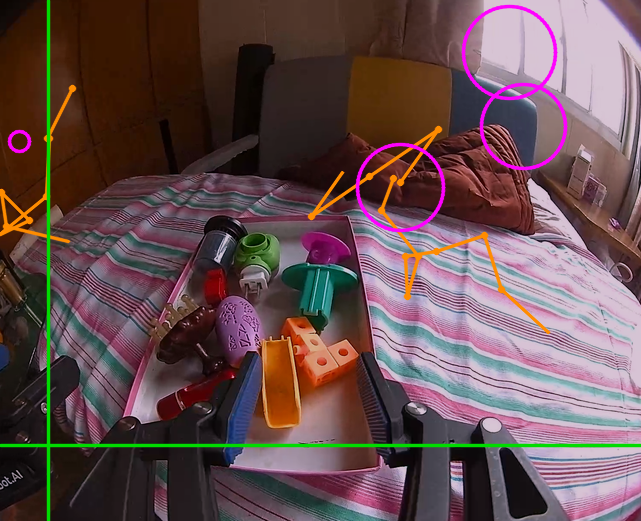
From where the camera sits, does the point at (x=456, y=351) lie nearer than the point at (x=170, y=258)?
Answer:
yes
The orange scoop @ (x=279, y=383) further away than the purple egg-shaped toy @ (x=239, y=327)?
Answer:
no
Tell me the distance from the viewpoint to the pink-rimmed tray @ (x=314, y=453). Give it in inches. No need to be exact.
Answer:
6 inches
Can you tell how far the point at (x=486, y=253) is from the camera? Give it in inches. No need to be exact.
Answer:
14 inches
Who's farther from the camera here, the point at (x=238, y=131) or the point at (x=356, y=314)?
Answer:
the point at (x=238, y=131)
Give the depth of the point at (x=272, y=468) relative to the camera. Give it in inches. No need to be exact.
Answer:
5 inches
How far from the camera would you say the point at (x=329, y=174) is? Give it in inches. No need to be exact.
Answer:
18 inches
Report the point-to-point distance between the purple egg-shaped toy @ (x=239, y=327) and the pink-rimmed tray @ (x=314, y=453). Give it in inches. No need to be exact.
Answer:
5 inches
